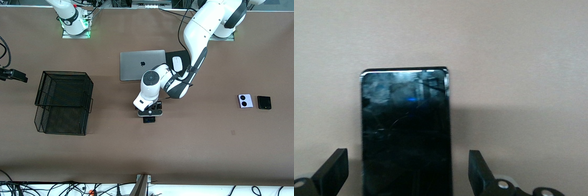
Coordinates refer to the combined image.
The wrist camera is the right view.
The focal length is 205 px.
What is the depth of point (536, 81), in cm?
17.8
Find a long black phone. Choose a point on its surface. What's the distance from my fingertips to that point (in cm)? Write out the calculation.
Where the fingertips would meet: at (408, 153), depth ≈ 16.4 cm
Long black phone: at (406, 122), depth ≈ 15.6 cm
Ahead = object depth - fingertip depth = 15.6 - 16.4 = -0.8 cm
Right of the fingertips ≈ -0.2 cm
Down from the fingertips ≈ -2.8 cm
Distance = sqrt(ahead^2 + right^2 + down^2) = sqrt((-0.8)^2 + (-0.2)^2 + (-2.8)^2) = 2.9 cm
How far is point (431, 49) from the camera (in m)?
0.175
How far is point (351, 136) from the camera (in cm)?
17.1
